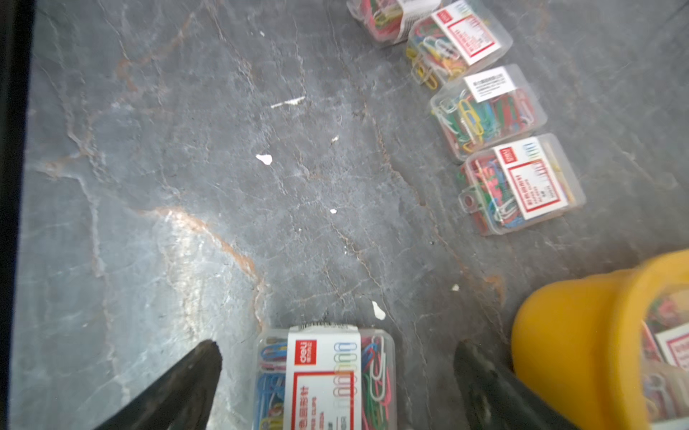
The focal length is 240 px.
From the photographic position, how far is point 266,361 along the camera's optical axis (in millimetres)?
117

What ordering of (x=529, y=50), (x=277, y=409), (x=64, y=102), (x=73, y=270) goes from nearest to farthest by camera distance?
(x=277, y=409) → (x=73, y=270) → (x=64, y=102) → (x=529, y=50)

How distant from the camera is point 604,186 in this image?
0.194 m

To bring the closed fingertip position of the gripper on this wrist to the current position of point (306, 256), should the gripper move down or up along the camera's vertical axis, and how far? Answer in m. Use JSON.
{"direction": "up", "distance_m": 0.026}

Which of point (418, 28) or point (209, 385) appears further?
point (418, 28)

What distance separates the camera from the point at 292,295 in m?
0.143

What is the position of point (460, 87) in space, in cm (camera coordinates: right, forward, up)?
(8.6, 16.9, 8.3)

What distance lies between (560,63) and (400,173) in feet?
0.644

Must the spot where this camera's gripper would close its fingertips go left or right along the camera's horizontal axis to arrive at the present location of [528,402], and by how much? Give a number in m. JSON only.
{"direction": "right", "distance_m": 0.050}

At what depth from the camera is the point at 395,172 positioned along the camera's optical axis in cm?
17.2

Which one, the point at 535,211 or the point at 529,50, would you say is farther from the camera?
the point at 529,50

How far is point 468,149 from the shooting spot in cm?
16.6

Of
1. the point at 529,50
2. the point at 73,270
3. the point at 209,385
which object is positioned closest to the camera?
the point at 209,385

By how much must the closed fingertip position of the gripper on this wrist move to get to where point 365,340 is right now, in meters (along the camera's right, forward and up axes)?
(0.014, 0.029, -0.010)

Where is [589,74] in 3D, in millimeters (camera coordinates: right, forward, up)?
(234, 223, 121)

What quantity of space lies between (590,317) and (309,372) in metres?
0.125

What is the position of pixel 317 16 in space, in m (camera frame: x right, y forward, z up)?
(-0.016, 0.196, 0.151)

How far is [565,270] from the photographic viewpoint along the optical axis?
17.1 cm

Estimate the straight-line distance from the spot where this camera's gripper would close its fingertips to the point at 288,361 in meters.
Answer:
0.033

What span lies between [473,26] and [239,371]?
10.50 inches

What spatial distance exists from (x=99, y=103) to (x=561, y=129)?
0.345 metres

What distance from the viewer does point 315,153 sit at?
16.7 centimetres

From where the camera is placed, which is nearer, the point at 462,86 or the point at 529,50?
the point at 462,86

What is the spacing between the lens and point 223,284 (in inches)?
5.51

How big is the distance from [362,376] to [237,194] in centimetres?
12.0

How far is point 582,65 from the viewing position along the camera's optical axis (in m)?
0.225
